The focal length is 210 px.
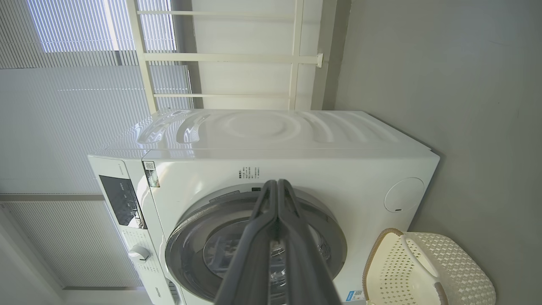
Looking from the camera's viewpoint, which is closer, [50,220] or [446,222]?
[446,222]

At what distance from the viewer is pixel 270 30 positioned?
3.347 feet

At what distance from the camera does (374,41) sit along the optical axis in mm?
742

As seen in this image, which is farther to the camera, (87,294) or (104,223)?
(87,294)

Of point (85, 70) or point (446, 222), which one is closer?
point (446, 222)

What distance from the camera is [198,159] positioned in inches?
16.17

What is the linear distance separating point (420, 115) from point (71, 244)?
7.742 feet

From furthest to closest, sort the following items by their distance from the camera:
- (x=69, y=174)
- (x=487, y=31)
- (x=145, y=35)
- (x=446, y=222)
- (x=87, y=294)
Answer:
(x=87, y=294)
(x=69, y=174)
(x=145, y=35)
(x=446, y=222)
(x=487, y=31)

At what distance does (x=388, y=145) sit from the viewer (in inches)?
18.65

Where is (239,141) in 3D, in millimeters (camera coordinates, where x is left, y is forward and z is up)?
(68, 474, 20)

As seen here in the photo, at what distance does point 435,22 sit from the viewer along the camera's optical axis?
47.8 centimetres

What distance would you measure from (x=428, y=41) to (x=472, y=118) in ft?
0.764

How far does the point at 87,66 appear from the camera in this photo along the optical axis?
1052 mm

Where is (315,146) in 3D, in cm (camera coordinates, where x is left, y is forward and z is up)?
(-10.2, 46.3, 0.8)

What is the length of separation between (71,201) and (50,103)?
688 millimetres

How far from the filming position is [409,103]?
58.1cm

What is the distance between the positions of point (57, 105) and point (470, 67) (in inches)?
68.82

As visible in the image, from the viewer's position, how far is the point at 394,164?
1.469 ft

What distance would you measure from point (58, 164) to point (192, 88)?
1026 mm

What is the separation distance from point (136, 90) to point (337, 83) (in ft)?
3.501

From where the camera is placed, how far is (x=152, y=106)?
1.041 metres

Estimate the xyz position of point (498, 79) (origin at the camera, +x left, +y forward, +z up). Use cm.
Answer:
(-41.0, 34.8, 12.7)

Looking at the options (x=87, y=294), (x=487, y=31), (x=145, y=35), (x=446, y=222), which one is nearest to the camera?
(x=487, y=31)
